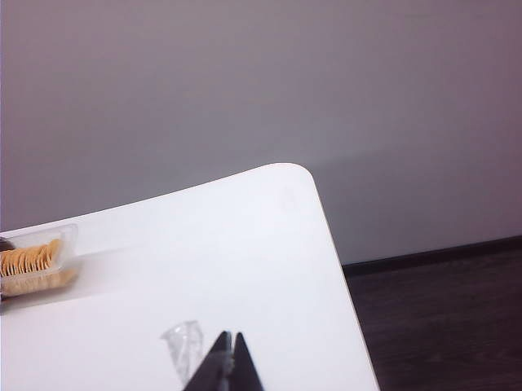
Lateral offset direction of the container located at x=37, y=261 relative to the TCP: left or right?
left
Teleop check — nudging the hand 3.6 inches forward, would it still be short of the container located at x=37, y=261? Return a boolean.
true
